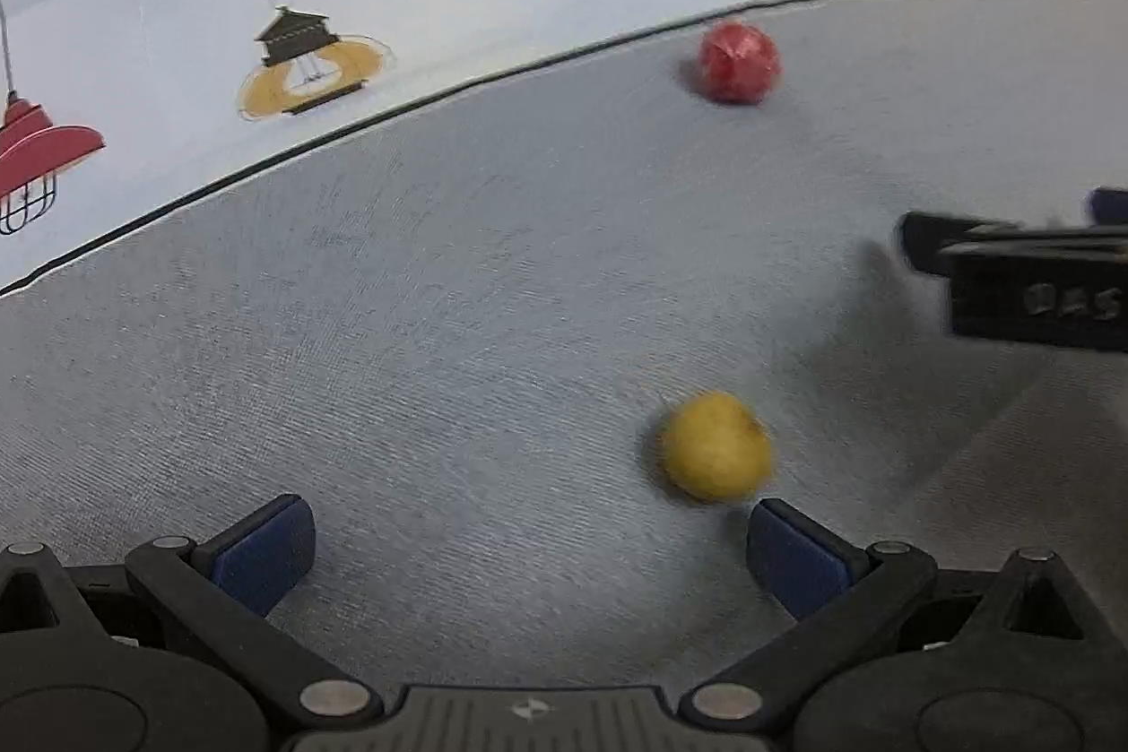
In a NumPy image array indexed as img[row, col] with row 0 at the top, is the row index of the red fruit near column 739, row 64 smaller than that of the yellow round fruit near column 717, row 447?
A) yes
B) no
-> A) yes
Is the claim 'the red fruit near column 739, row 64 is nearer the camera than the yellow round fruit near column 717, row 447' false?
A) yes
B) no
-> A) yes
If the red fruit near column 739, row 64 must end up exactly halfway across the photo, which way does it travel, right or left?
A) left
B) right
-> A) left
